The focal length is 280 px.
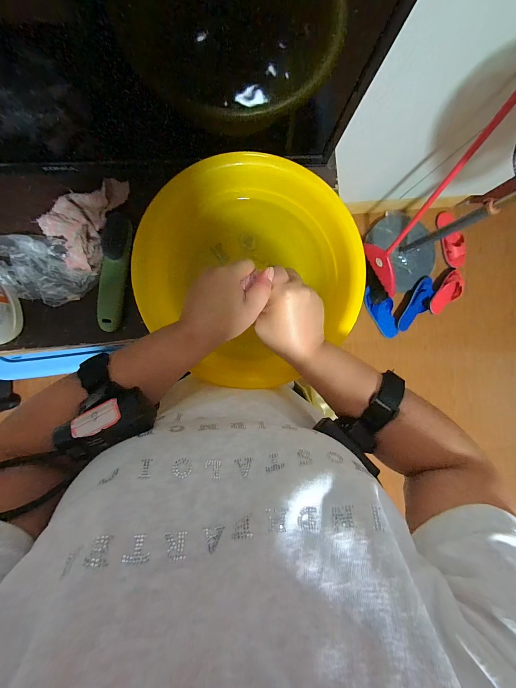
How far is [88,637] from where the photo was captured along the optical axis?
12.4 cm

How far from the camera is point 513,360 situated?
1.341m

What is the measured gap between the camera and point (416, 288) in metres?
1.255

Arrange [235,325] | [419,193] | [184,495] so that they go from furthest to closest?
[419,193]
[235,325]
[184,495]

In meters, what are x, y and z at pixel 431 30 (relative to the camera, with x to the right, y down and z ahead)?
(0.466, -0.841, 0.742)

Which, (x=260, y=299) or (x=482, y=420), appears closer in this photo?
(x=260, y=299)

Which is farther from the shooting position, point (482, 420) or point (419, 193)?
point (482, 420)

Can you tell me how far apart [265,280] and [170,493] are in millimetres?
197

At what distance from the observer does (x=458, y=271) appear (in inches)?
49.33

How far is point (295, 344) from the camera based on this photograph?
28.8cm

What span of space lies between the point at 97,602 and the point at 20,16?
611 mm

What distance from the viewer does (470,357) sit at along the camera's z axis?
133.4cm

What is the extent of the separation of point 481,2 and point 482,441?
1605 millimetres

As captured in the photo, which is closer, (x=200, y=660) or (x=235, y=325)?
(x=200, y=660)

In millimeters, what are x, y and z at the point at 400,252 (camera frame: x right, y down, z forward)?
(643, -413, 1248)

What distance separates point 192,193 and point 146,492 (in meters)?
0.341

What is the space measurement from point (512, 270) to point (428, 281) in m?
0.434

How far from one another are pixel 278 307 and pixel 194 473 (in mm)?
171

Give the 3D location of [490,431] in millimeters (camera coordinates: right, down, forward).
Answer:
(1171, 440, 1395)

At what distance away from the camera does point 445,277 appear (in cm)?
125.8

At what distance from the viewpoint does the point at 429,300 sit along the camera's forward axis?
1.267 metres

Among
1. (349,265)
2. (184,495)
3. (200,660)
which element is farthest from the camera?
(349,265)

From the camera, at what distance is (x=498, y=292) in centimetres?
132.6
